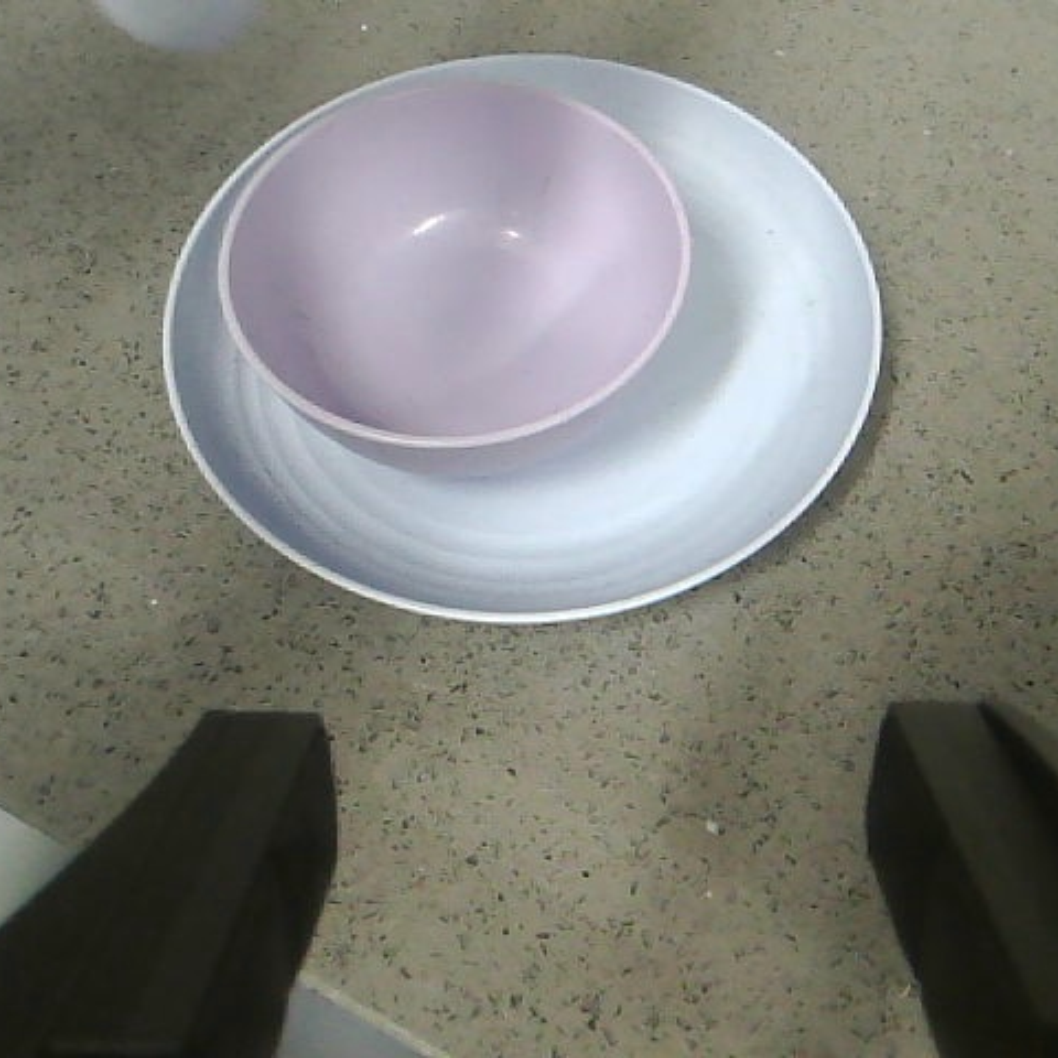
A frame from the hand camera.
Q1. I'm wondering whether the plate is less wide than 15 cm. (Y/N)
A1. N.

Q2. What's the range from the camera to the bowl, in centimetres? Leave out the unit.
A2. 37.5

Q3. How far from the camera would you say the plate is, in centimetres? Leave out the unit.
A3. 34.5

